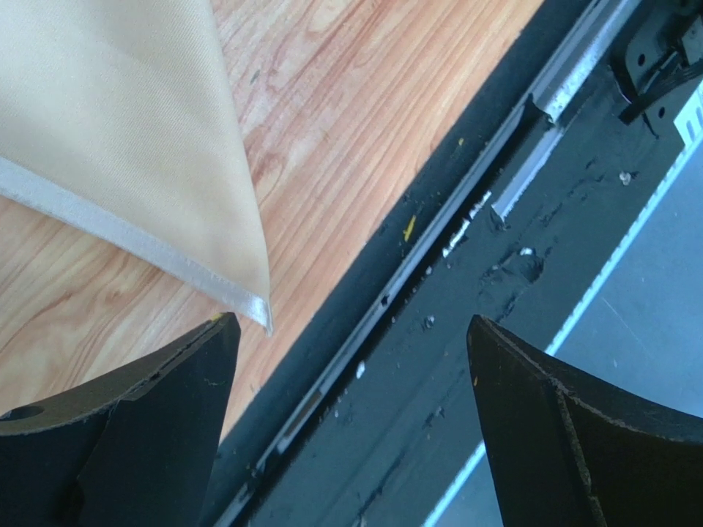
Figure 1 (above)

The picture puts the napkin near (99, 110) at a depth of fifteen centimetres.
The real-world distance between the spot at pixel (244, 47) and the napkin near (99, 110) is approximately five centimetres.
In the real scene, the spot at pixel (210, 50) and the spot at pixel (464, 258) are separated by fifteen centimetres, point to point.
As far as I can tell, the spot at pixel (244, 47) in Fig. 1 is sixteen centimetres from the camera.
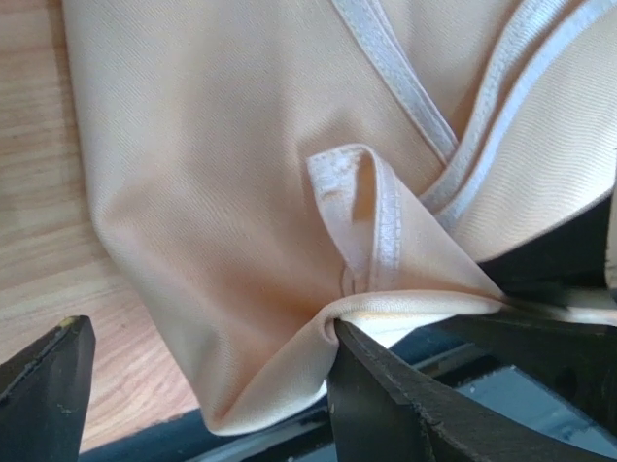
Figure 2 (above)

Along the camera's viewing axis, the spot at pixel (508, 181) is twenty-four centimetres out.
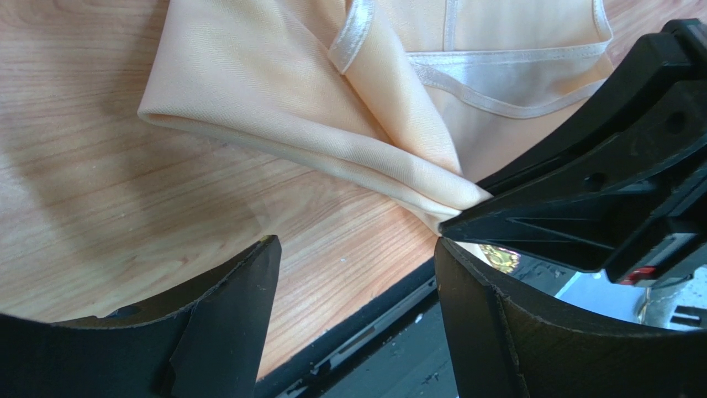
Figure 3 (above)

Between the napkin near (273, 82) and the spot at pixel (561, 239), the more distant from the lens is the spot at pixel (561, 239).
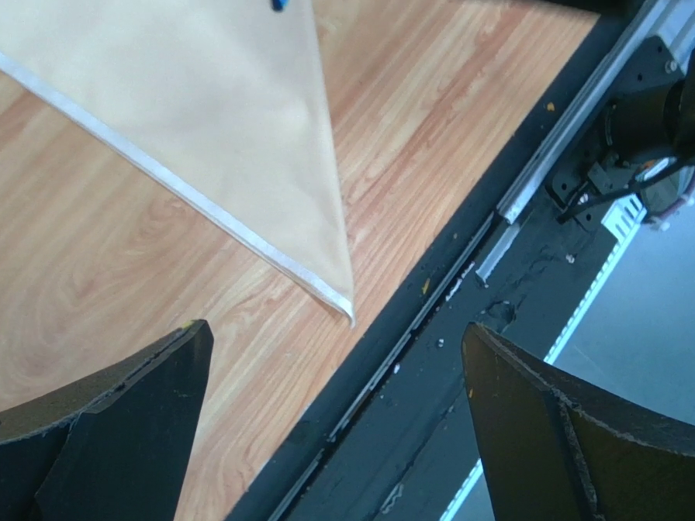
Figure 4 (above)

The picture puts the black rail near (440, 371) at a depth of forty-one centimetres.
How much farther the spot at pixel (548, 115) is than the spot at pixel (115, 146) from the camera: fourteen centimetres.
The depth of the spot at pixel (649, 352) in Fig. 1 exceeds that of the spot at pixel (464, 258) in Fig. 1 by thirteen centimetres.
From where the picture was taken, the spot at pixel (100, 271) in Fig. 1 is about sixteen centimetres away.
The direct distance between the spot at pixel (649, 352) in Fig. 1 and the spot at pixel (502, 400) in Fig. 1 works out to thirty-three centimetres.
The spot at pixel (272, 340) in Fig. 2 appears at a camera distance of eighteen centimetres.
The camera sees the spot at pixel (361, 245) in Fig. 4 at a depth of thirty-eight centimetres.
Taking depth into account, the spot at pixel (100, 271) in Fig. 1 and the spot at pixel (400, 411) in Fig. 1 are sixteen centimetres apart.
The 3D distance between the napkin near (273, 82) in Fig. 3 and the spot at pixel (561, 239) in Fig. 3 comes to sixteen centimetres.
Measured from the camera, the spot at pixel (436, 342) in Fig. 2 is twenty-seven centimetres away.
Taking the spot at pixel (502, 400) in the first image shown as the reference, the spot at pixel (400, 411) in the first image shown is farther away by fourteen centimetres.
